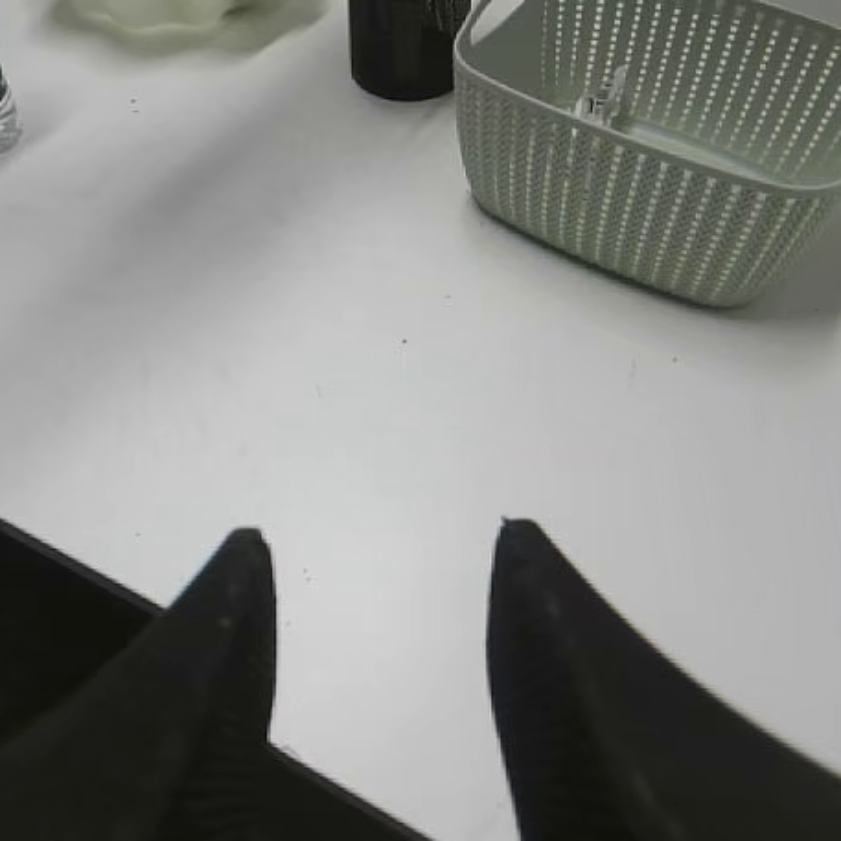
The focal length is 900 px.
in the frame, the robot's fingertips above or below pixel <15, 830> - above
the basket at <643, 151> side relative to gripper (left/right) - right
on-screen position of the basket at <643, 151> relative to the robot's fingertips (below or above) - above
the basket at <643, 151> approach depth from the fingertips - 305 mm
